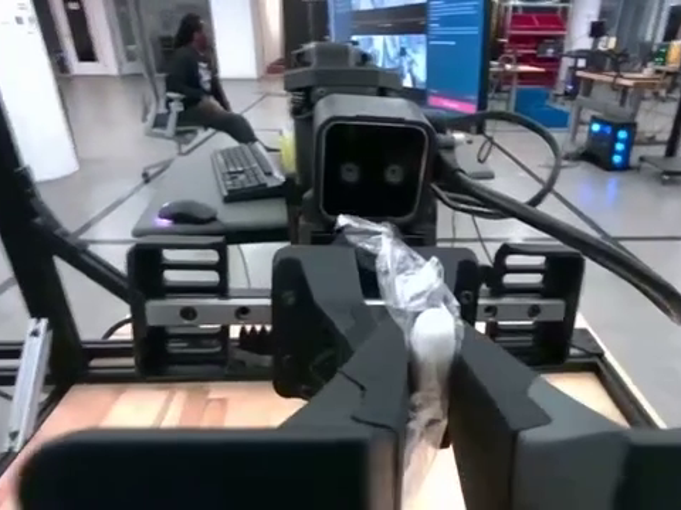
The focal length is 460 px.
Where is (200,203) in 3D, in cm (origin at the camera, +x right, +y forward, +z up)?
(-30.2, 103.7, 11.3)

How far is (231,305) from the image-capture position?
18.4 cm

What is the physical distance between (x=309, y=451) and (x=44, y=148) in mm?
4707

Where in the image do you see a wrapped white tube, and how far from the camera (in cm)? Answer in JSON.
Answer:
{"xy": [427, 337], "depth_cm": 8.9}

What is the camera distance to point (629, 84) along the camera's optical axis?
445.0 cm

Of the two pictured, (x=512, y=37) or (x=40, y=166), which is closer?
(x=40, y=166)

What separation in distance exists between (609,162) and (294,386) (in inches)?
212.98

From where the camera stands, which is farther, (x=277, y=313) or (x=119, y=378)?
(x=119, y=378)

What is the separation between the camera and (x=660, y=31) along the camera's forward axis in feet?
15.347

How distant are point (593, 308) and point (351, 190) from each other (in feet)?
8.426

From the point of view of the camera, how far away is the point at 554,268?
0.200 m

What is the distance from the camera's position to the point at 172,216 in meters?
1.006

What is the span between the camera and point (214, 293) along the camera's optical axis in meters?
0.193

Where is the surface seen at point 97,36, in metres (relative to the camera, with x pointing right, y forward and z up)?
(-2.910, 5.800, 2.639)

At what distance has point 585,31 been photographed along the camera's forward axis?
17.181 ft

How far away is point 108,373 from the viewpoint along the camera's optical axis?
0.664 metres

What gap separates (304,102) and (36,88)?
4.427 m
